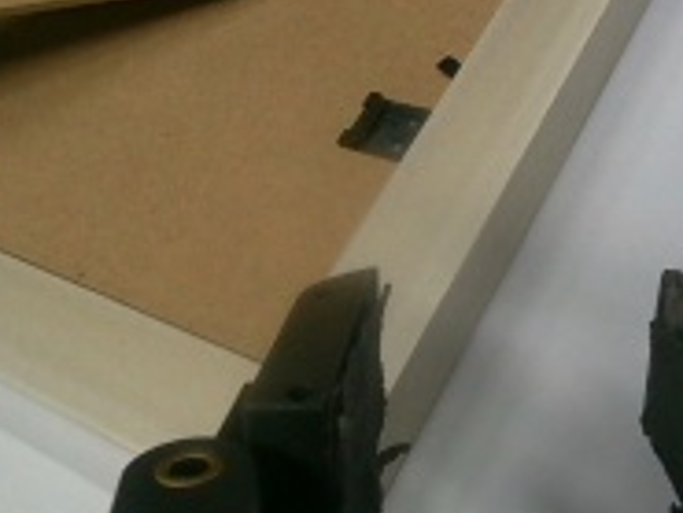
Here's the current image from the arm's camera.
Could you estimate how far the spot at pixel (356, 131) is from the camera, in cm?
~17.0 cm
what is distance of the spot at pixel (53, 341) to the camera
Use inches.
~6.3 in
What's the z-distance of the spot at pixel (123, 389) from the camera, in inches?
~5.5 in
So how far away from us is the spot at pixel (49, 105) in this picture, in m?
~0.209 m
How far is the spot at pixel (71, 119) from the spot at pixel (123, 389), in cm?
~8.7 cm
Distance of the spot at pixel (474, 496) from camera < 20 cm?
Yes
